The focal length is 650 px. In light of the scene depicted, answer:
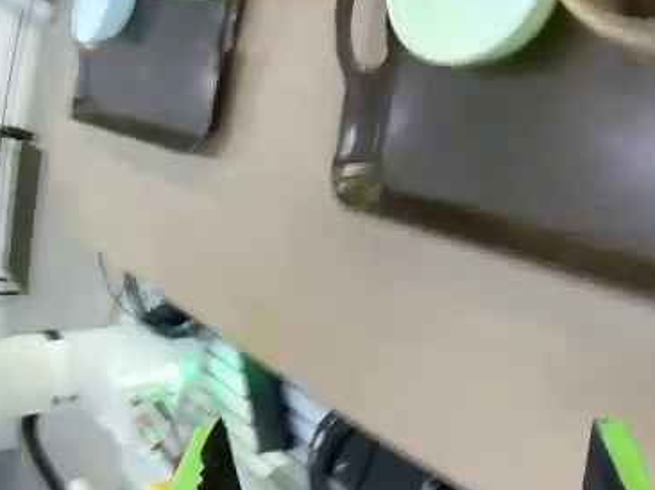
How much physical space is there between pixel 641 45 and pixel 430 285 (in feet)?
0.908

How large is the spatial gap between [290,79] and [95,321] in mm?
2694

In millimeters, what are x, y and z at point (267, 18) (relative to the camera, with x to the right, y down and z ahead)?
(-57, -204, 564)

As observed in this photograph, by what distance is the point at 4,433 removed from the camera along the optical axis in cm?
399.0

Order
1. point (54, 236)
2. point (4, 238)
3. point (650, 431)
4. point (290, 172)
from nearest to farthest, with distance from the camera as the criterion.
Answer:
1. point (650, 431)
2. point (290, 172)
3. point (54, 236)
4. point (4, 238)

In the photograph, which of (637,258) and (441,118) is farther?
(441,118)

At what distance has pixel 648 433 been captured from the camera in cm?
31.4

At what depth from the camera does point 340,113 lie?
1.487ft

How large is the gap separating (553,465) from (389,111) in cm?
26.3

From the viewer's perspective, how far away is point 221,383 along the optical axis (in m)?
0.866

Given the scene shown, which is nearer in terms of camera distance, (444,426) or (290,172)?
(444,426)

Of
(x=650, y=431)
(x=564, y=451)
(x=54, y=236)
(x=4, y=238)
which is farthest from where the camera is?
(x=4, y=238)

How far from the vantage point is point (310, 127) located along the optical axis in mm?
519

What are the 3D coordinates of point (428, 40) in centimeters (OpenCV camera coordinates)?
(5.6, -11.8, 35.8)

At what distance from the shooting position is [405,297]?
1.457 ft

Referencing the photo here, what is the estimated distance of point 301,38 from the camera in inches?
20.84

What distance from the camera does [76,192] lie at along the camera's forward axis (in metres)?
0.897

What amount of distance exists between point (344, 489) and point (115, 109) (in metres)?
0.534

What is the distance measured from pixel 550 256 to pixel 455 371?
0.108 meters

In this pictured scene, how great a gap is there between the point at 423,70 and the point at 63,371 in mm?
646

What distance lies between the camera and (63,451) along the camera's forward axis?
3.380m

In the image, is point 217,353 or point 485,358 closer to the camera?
point 485,358

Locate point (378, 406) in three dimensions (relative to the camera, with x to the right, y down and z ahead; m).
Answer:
(0.036, 0.118, 0.461)
